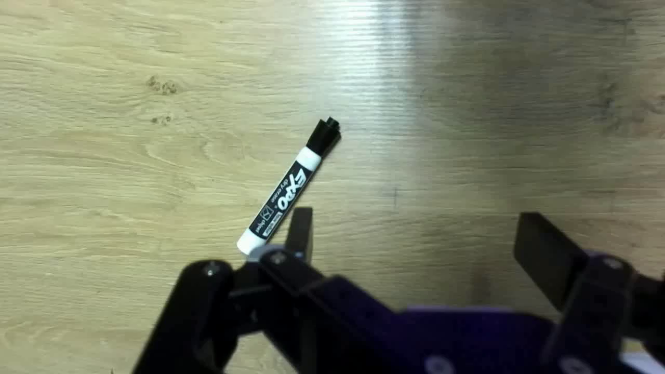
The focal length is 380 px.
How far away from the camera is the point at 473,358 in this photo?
0.080 meters

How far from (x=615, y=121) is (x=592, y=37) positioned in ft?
0.197

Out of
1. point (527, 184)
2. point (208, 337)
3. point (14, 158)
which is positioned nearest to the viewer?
point (208, 337)

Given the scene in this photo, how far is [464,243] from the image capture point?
283 mm

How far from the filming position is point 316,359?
0.100 m

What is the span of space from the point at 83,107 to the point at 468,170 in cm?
31.1

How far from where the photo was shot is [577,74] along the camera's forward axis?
0.264 meters

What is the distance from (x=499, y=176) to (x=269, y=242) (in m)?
0.178

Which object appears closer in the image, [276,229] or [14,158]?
[276,229]

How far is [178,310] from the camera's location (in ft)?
0.302

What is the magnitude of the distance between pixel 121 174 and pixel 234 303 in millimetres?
256

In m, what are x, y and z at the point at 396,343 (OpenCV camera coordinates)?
(0.012, 0.030, 0.074)

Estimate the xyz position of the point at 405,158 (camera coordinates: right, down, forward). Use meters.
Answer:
(0.052, -0.022, 0.283)

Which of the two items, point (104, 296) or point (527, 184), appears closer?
point (527, 184)

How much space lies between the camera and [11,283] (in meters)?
0.339

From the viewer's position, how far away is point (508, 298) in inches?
11.12

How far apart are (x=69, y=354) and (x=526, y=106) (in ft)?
1.406

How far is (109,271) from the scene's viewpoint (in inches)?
12.83

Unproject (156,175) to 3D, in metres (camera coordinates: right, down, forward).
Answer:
(-0.146, -0.010, 0.311)

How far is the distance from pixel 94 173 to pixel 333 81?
0.213m

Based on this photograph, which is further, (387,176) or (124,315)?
(124,315)

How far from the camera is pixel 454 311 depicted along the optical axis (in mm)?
96

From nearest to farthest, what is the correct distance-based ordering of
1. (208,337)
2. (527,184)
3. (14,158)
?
(208,337)
(527,184)
(14,158)
